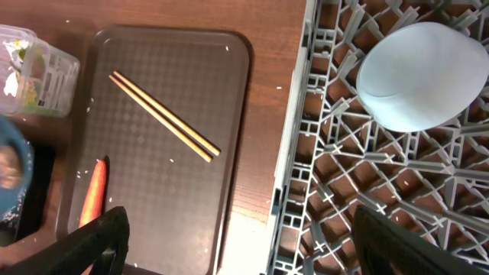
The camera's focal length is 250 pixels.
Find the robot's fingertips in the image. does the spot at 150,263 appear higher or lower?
Lower.

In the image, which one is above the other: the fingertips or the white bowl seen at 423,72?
The white bowl seen at 423,72.

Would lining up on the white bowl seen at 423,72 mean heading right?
Yes.

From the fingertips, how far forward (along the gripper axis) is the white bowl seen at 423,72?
177 mm.

